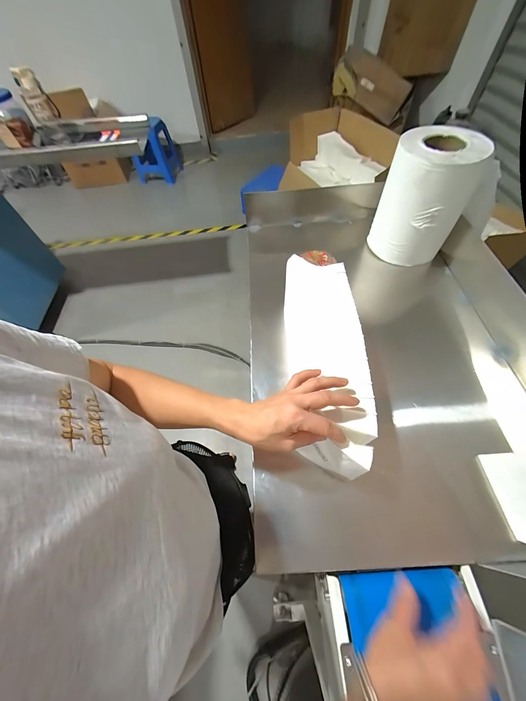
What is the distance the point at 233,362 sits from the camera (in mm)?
1579

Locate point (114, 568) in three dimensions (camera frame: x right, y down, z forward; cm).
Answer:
(-9.6, 14.2, 16.9)

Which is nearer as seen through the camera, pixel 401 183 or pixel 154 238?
pixel 401 183

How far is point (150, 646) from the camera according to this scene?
165mm

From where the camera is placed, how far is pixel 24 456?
159mm

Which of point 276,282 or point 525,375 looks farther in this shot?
point 276,282

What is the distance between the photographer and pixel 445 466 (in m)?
0.45

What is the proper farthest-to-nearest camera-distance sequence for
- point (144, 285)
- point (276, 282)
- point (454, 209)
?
1. point (144, 285)
2. point (276, 282)
3. point (454, 209)

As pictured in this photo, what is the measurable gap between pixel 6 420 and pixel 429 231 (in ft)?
2.47

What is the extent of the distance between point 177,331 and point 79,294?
0.74 m

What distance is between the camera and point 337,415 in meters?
0.36

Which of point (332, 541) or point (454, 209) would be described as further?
point (454, 209)

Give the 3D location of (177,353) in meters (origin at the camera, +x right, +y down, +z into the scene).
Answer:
(-0.532, 0.021, 1.629)

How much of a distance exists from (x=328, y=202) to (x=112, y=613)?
91.5 centimetres

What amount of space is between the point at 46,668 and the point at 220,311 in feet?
6.33

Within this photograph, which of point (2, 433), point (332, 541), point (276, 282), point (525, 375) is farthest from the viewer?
point (276, 282)

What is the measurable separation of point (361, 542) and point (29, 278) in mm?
1948

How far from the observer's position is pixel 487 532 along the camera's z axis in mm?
381

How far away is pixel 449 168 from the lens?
0.48 meters

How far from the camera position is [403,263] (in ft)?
2.19

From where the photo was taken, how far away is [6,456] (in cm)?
15.2

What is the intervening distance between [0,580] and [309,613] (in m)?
1.15

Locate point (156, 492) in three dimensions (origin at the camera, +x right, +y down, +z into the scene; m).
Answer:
(-0.090, 0.120, 0.219)
